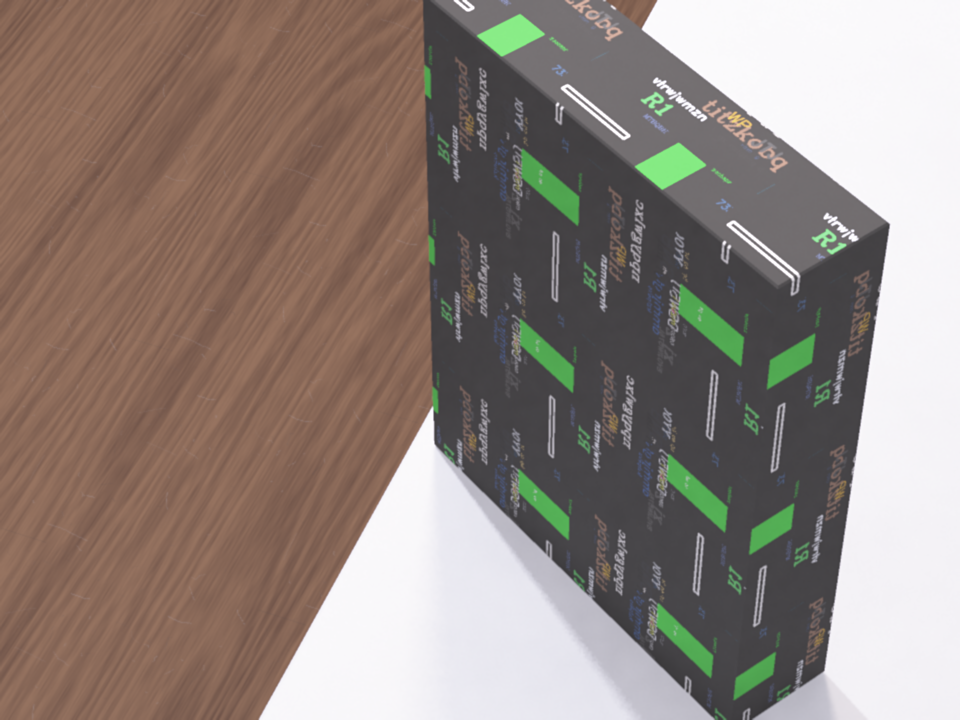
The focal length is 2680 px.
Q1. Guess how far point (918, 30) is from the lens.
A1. around 1.44m

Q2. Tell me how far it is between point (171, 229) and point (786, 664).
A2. around 1.60m

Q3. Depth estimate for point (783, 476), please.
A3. around 1.02m

